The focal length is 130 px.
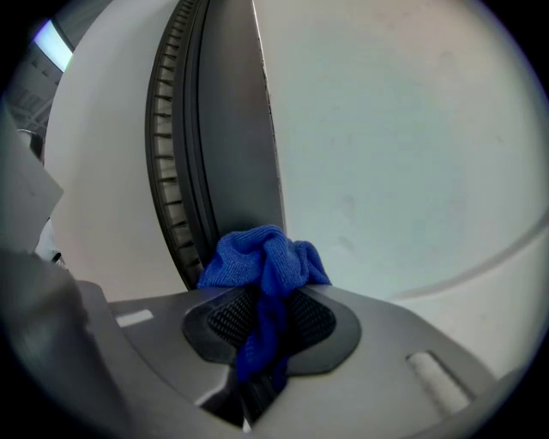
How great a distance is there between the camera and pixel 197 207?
0.286 ft

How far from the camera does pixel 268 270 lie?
0.093m

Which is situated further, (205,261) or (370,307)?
(205,261)

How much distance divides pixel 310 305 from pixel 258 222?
0.242 ft

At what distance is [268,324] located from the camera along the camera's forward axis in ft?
0.290

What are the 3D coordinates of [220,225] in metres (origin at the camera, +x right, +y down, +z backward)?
(-0.044, 0.007, -0.099)

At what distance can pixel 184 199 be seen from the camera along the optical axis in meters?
0.081

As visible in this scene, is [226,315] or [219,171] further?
[219,171]

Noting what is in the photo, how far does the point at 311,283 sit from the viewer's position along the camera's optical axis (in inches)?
3.55

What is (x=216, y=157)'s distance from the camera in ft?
0.301

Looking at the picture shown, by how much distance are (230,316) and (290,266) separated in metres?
0.051

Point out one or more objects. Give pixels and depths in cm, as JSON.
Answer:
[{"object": "bunched blue cloth", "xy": [262, 256], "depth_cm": 9.6}]

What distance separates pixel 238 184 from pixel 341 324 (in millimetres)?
112

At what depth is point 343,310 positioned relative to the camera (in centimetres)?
5.3

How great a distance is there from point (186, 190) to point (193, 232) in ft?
0.102

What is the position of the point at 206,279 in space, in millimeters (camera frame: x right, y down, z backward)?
(-50, 45, -82)

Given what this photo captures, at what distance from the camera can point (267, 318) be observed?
0.090m

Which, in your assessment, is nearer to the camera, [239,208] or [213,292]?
[213,292]
